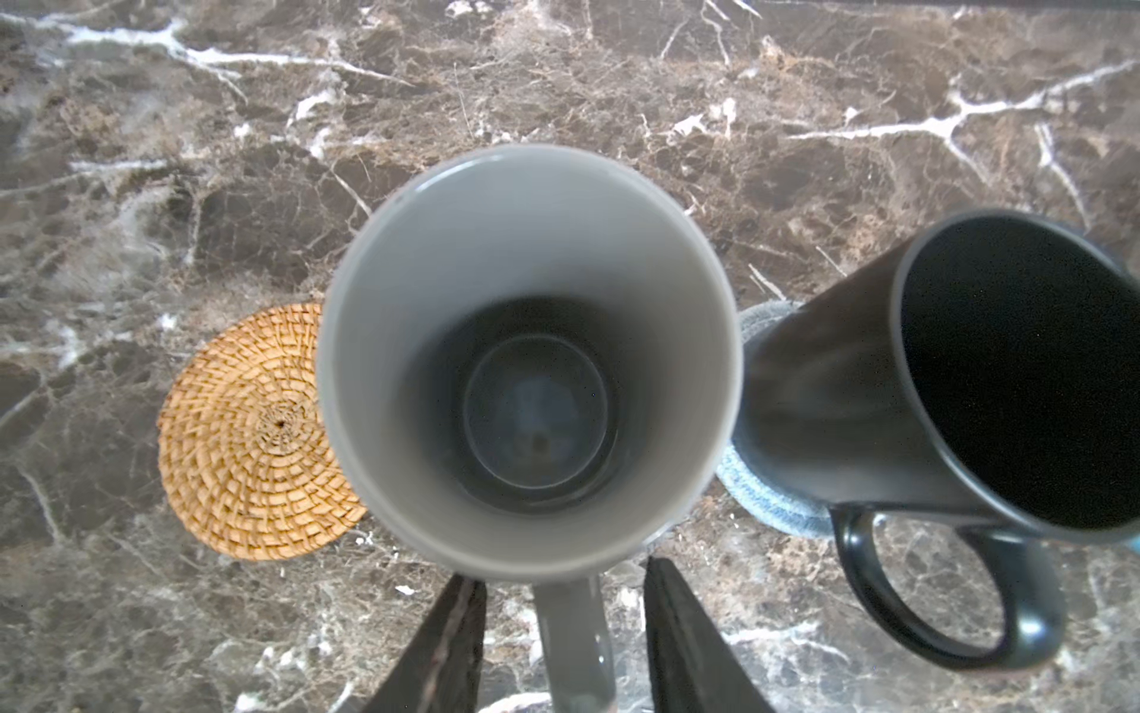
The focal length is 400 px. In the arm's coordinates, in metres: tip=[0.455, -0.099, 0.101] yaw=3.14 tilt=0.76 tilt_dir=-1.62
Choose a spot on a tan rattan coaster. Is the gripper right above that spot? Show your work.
Tan rattan coaster: at (245, 432)
Spot straight below the gripper: (561, 589)
Offset right in the image ~ -0.137 m
Offset up in the image ~ 0.045 m
Image right, in the arm's axes = (cos(yaw), sin(yaw)) = (cos(3.14), sin(3.14)) = (-1.000, 0.002)
Image up, in the arm's axes = (-sin(yaw), cos(yaw)) = (-0.002, -1.000)
Move = offset right * image right + offset up * image up = -0.137 * (-1.000, 0.002) + 0.045 * (-0.002, -1.000) = (0.137, -0.045) m
Target = tip + move = (0.455, -0.099) + (0.137, -0.045) = (0.592, -0.144) m
Distance to move = sqrt(0.137**2 + (-0.045)**2) = 0.144 m
Lined up (within 0.02 m)? 0.144 >= 0.02, so no
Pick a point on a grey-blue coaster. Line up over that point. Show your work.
Grey-blue coaster: at (766, 493)
Spot straight below the gripper: (561, 589)
Offset right in the image ~ 0.099 m
Offset up in the image ~ 0.018 m
Image right, in the arm's axes = (cos(yaw), sin(yaw)) = (cos(3.14), sin(3.14)) = (-1.000, 0.002)
Image up, in the arm's axes = (-sin(yaw), cos(yaw)) = (-0.002, -1.000)
Move = offset right * image right + offset up * image up = 0.099 * (-1.000, 0.002) + 0.018 * (-0.002, -1.000) = (-0.099, -0.018) m
Target = tip + move = (0.455, -0.099) + (-0.099, -0.018) = (0.356, -0.117) m
Distance to move = sqrt((-0.099)**2 + (-0.018)**2) = 0.101 m
Lined up to begin with (within 0.02 m)? 0.101 >= 0.02, so no
